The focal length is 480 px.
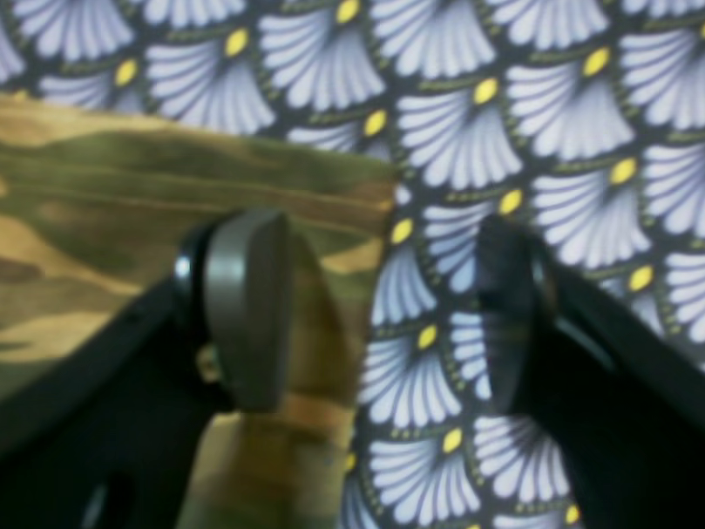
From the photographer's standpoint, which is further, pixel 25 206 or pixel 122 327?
pixel 25 206

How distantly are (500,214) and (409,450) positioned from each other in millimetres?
62

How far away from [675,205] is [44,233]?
0.152m

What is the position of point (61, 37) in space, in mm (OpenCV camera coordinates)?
(-66, -52, 115)

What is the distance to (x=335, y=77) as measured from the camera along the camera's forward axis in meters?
0.113

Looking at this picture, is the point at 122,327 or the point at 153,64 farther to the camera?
the point at 153,64

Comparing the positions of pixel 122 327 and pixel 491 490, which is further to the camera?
pixel 491 490

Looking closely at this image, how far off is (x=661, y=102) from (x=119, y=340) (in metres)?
0.123

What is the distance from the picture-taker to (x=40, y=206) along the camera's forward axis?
0.120 meters

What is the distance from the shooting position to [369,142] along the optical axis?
0.113 metres

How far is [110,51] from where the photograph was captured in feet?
0.377

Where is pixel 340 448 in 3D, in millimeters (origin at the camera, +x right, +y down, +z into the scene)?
(-3, 45, 117)

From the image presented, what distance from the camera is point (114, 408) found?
0.225 ft

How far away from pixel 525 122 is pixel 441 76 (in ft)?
0.074

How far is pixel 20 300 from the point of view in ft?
0.402

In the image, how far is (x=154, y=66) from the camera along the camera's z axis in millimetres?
115

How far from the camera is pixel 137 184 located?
0.389 feet

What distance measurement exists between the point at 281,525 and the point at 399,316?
0.059 meters

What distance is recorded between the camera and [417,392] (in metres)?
0.116

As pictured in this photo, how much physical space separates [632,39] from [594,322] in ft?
0.249

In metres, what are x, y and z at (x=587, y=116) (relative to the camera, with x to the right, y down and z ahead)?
(0.055, -0.035, 0.109)
